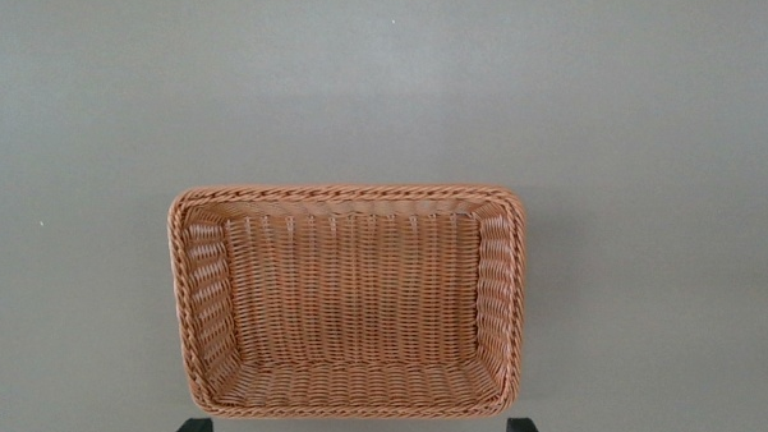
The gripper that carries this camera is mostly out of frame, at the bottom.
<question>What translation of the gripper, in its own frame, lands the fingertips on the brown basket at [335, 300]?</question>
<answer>left: 0.053 m; down: 0.037 m; forward: 0.383 m</answer>
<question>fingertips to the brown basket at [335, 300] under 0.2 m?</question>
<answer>no</answer>
